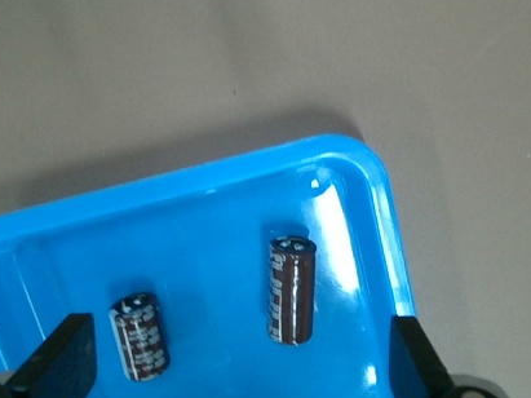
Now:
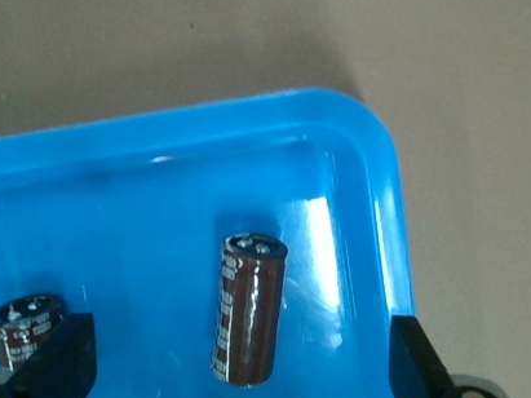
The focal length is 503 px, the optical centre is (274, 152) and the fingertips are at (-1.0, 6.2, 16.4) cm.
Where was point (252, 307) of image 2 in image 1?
[295, 289]
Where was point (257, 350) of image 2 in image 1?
[301, 319]
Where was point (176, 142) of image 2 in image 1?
[228, 181]
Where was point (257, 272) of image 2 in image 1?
[297, 263]
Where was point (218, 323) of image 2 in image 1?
[271, 301]
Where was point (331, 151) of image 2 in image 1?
[341, 174]
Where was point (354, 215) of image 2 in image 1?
[362, 218]
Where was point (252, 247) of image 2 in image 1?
[291, 246]
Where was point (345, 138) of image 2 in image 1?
[351, 167]
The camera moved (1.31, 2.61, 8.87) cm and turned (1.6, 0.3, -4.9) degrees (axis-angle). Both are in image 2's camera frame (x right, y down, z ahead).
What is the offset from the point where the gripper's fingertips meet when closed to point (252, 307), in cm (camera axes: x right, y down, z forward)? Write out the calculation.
Match in image 1: (295, 289)
Lens distortion: small
With the camera's turn undone = (295, 289) rotated by (-1.6, -0.3, 4.9) degrees = (280, 305)
Parallax in x = 280 - 252 = 28 px
Pixels from centre = 280 - 274 = 6 px
Depth = (focal length * move right - pixels from centre * move ahead) / parallax = (503 * 1.31 - 6 * 8.87) / 28 = (658.93 - 53.22) / 28 = 605.71 / 28 = 21.6 cm
Right of the camera = (x - centre x) * depth / focal length = (252 - 274) * 21.6 / 503 = -0.9 cm
Down from the camera = (y - centre y) * depth / focal length = (307 - 152) * 21.6 / 503 = 6.7 cm
From the fingertips = (right, down, depth) - fingertips = (-0.9, 6.7, 21.6) - (-1.0, 6.2, 16.4) = (0.1, 0.5, 5.2) cm
Between the fingers? no
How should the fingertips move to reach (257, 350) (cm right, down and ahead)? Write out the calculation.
Match in image 1: (301, 319)
Lens distortion: small
With the camera's turn undone = (301, 319) rotated by (-1.6, -0.3, 4.9) degrees = (284, 336)
Parallax in x = 284 - 257 = 27 px
Pixels from centre = 284 - 274 = 10 px
Depth = (focal length * move right - pixels from centre * move ahead) / parallax = (503 * 1.31 - 10 * 8.87) / 27 = (658.93 - 88.7) / 27 = 570.23 / 27 = 21.1 cm
Right of the camera = (x - centre x) * depth / focal length = (257 - 274) * 21.1 / 503 = -0.7 cm
Down from the camera = (y - centre y) * depth / focal length = (350 - 152) * 21.1 / 503 = 8.3 cm
From the fingertips = (right, down, depth) - fingertips = (-0.7, 8.3, 21.1) - (-1.0, 6.2, 16.4) = (0.3, 2.1, 4.7) cm
Between the fingers? no
